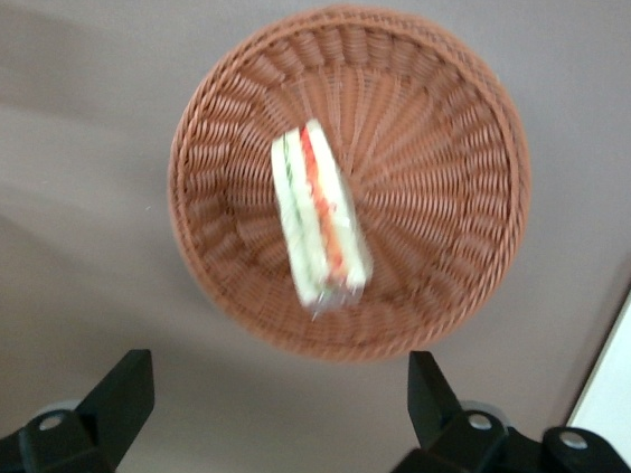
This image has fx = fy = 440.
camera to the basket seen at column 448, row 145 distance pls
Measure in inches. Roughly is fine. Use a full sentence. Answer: The camera is separated from the basket seen at column 448, row 145 by 15 inches.
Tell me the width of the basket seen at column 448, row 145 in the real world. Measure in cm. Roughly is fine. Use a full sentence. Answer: The breadth of the basket seen at column 448, row 145 is about 29 centimetres.
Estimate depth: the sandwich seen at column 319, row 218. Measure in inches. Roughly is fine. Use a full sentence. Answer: The sandwich seen at column 319, row 218 sits 12 inches from the camera.
